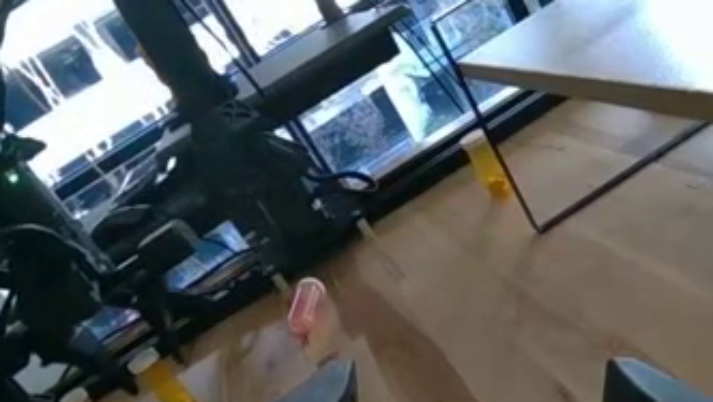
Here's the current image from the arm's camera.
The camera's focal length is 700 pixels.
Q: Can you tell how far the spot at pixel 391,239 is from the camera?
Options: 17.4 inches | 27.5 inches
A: 27.5 inches
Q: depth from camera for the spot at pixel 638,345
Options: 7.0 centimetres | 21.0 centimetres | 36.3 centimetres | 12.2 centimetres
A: 36.3 centimetres
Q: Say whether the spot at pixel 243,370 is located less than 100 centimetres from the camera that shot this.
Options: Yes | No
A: Yes
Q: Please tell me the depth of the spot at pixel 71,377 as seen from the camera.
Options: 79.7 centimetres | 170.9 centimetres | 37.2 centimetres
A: 79.7 centimetres
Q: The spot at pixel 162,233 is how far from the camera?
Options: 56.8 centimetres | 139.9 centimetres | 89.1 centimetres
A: 56.8 centimetres
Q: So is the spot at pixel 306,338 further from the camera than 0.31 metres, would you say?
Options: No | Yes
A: Yes
